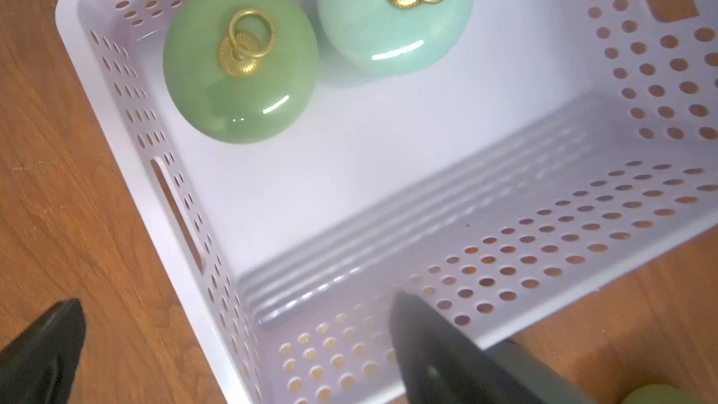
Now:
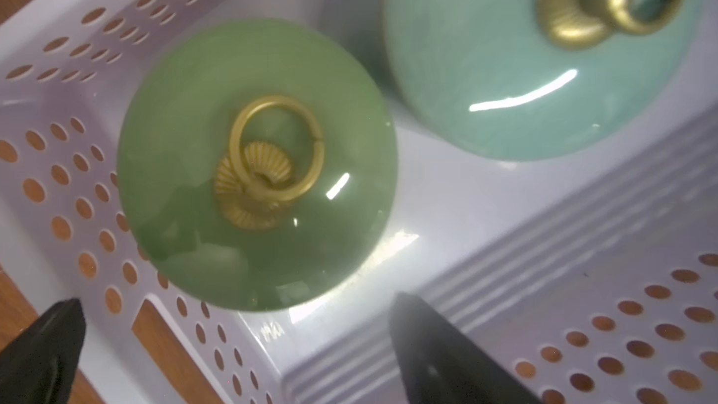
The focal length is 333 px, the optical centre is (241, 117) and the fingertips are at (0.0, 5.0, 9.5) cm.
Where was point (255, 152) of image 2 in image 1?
[241, 36]
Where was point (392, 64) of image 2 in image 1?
[319, 14]
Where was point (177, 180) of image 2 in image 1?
[199, 49]
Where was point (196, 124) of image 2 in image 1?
[211, 21]
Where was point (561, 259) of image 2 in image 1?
[452, 209]
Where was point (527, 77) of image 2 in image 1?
[382, 22]
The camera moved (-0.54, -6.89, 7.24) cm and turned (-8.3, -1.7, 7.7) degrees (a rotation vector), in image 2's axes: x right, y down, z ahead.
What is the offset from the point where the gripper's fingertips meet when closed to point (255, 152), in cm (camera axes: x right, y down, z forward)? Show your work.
Same point in image 1: (241, 36)
Lens distortion: small
Corrected for the turn = (241, 36) rotated by (8.3, 1.7, -7.7) degrees = (236, -17)
Parallax in y = -17 - 152 = -169 px
Pixels from centre = -17 - 117 = -134 px
Depth = (focal length × move down - pixels from centre × move ahead) / parallax = (333 × (-6.89) - (-134) × 7.24) / (-169) = (-2294.37 - (-970.16)) / (-169) = -1324.21 / (-169) = 7.8 cm
Right of the camera = (x - centre x) × depth / focal length = (255 - 241) × 7.8 / 333 = 0.3 cm
Down from the camera = (y - centre y) × depth / focal length = (152 - 117) × 7.8 / 333 = 0.8 cm
Offset = (right, down, depth) - fingertips = (0.3, 0.8, 7.8) - (0.0, 5.0, 9.5) = (0.3, -4.2, -1.7) cm
Between the fingers? no
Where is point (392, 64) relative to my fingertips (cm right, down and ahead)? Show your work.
Same point in image 1: (319, 14)
Lens distortion: small, but non-square pixels can throw off triangulation
Depth by eye ≈ 9.1 cm
Right of the camera = (x - centre x) × depth / focal length = (392 - 241) × 9.1 / 333 = 4.1 cm
Down from the camera = (y - centre y) × depth / focal length = (64 - 117) × 9.1 / 333 = -1.4 cm
Offset = (right, down, depth) - fingertips = (4.1, -1.4, 9.1) - (0.0, 5.0, 9.5) = (4.1, -6.4, -0.4) cm
Between the fingers? no
